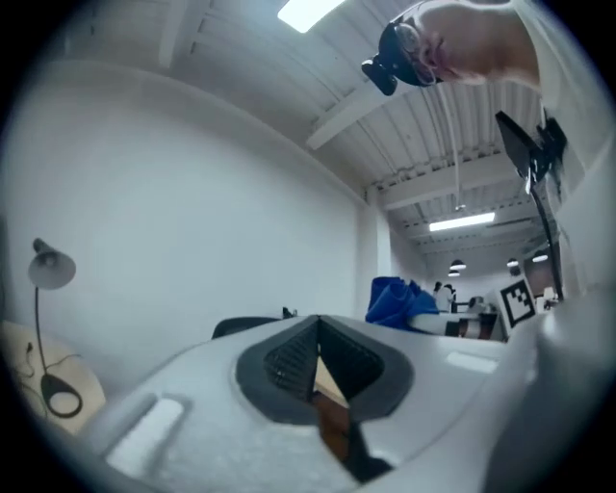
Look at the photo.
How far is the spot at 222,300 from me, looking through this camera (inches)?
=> 32.1in
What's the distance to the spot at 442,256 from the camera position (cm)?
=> 416.8cm
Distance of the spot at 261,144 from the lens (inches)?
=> 45.1in
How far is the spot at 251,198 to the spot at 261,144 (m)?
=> 0.569m
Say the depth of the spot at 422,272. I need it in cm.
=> 443.9cm
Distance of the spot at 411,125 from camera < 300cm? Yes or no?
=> yes
